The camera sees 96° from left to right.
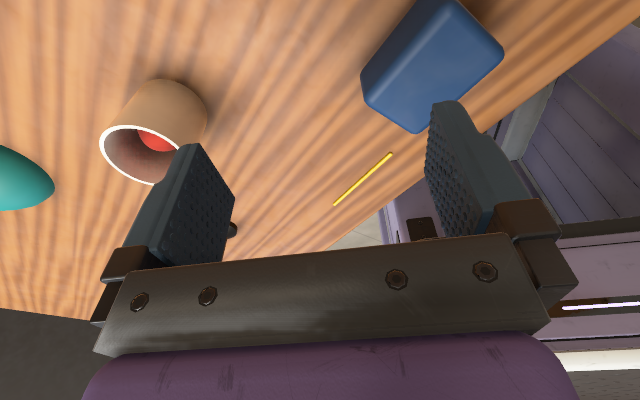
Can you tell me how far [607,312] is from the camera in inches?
10.76

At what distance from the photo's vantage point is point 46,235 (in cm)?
46.8

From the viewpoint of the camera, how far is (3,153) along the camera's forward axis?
1.059ft

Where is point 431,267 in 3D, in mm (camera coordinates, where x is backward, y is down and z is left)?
(-62, 14, -24)

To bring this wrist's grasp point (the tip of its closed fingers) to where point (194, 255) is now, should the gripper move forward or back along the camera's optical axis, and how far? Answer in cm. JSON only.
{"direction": "back", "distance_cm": 2.3}

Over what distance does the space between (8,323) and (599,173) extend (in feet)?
8.639

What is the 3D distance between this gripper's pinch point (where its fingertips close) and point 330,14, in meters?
0.158

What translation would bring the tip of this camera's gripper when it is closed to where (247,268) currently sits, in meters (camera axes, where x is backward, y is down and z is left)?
(0.060, 0.036, 0.017)

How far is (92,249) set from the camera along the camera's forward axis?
50.3cm

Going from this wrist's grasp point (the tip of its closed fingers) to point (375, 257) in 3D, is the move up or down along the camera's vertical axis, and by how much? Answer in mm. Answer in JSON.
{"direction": "down", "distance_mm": 32}

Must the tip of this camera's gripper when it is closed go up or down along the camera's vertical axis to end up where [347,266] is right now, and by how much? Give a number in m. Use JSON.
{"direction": "down", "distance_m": 0.034}

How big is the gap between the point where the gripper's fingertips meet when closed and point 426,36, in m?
0.131

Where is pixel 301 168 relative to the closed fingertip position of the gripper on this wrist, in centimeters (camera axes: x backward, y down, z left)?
(-22.5, -2.0, 2.2)

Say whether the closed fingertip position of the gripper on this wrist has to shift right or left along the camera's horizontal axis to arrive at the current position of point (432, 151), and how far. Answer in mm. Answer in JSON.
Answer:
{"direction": "right", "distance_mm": 46}

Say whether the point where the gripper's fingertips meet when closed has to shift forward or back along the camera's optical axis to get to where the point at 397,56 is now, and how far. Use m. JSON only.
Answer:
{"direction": "forward", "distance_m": 0.078}

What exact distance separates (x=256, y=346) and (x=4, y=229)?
24.46 inches

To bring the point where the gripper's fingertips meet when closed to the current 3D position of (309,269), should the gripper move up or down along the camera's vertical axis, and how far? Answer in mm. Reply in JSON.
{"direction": "down", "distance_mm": 35}

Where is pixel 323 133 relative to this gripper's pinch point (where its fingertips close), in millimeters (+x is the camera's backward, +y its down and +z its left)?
(-184, -53, -5)

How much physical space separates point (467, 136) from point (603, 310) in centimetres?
31.3

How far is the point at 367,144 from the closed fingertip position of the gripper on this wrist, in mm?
208
